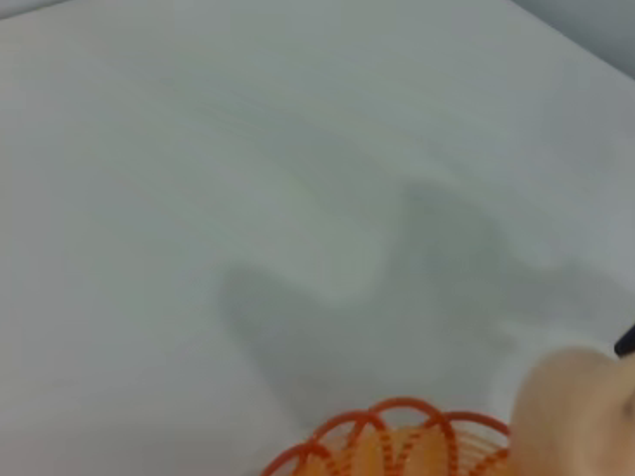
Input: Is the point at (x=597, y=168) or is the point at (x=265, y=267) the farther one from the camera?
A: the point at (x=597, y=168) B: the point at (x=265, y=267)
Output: A
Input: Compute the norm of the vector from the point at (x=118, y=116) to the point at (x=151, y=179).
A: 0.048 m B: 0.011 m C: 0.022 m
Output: A
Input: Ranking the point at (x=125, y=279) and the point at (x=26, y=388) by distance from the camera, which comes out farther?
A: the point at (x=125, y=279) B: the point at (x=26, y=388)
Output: A
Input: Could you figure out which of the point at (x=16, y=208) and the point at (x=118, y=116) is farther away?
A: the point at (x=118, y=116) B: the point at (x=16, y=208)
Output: A
